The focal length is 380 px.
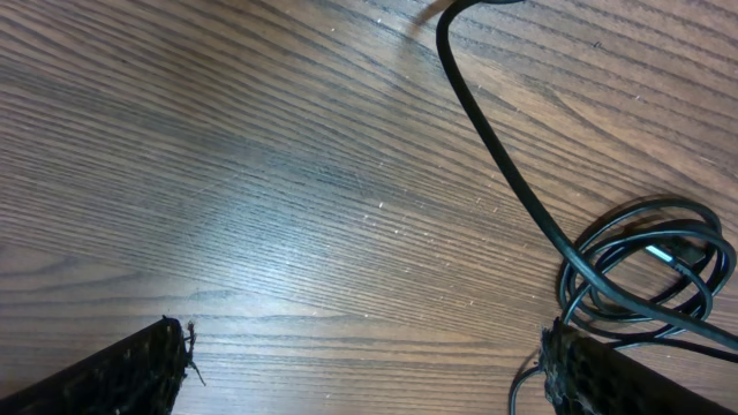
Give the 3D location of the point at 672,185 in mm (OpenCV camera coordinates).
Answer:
(176, -14, 216)

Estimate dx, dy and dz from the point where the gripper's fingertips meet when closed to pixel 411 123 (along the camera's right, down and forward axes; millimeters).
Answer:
(20, -74, 83)

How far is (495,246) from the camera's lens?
0.222 m

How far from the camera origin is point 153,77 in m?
0.154

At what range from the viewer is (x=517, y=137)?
18.8 centimetres

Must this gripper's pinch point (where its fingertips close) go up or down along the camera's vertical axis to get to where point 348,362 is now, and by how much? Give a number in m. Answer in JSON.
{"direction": "down", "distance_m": 0.073}

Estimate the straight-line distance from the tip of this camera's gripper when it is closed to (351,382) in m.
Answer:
0.197

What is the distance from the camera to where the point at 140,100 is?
0.158 meters

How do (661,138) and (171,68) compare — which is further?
(661,138)

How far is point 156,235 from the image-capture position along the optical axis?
0.191 m

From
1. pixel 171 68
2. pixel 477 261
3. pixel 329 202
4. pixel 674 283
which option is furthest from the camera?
pixel 674 283

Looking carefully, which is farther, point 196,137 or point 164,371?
point 196,137

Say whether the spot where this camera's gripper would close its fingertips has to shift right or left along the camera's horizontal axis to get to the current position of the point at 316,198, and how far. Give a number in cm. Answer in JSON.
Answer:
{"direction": "left", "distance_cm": 2.6}

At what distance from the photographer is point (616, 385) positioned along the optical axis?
7.1cm

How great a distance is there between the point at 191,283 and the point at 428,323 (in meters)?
0.147

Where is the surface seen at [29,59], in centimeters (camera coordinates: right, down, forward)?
(-13.4, -5.9, 14.6)

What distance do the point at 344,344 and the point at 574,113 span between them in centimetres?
19.2

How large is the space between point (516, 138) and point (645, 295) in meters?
0.170

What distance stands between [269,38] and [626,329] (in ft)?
1.014

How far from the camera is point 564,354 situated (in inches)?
3.53

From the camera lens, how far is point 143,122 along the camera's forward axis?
6.41 inches

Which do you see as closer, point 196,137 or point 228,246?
point 196,137

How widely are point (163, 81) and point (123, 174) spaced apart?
0.050 meters

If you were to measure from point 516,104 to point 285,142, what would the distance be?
111mm

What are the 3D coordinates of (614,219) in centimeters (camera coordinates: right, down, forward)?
(14.4, 0.7, 22.0)

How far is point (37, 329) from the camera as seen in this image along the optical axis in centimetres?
21.1

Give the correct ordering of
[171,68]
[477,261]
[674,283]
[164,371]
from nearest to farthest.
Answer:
[164,371]
[171,68]
[477,261]
[674,283]
